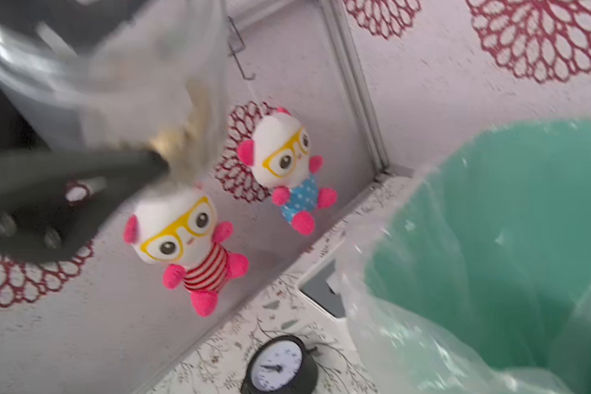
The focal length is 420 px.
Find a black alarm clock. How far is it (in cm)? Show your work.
Position in the image: (283, 370)
Endpoints: (247, 369), (317, 379)
Size in pixels = sqrt((317 - 247)**2 + (379 - 369)**2) = 71 px
Physical size ~ 9.4 cm
Distance = focal length * physical size / size in pixels = 420 * 9.4 / 71 = 55.6 cm
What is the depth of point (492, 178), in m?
0.350
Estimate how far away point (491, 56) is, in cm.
60.4
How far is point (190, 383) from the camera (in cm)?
62.8
